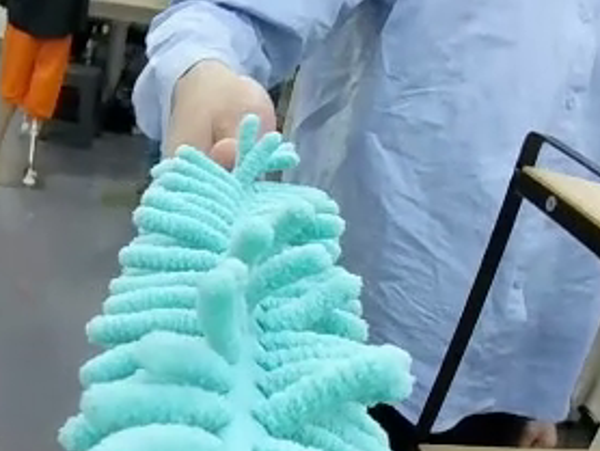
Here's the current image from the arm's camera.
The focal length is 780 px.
[INFO] pixel [98, 260] distance to camera (centimetres): 309.2
[INFO] range pixel [55, 197] to pixel [355, 180] (centimetres): 316.7
[INFO] distance between pixel [348, 126] and pixel [389, 184] (centimetres): 6.7
[INFO] viewer distance to pixel [55, 197] (centimetres): 362.2
[INFO] farther from viewpoint pixel [348, 126] vs pixel [3, 160]: pixel [3, 160]
[INFO] distance camera to pixel [387, 305] (centimetres): 70.9
[INFO] pixel [355, 180] depth estimate (centimetres): 70.1
[INFO] estimated depth of pixel [389, 184] (centimetres): 68.0
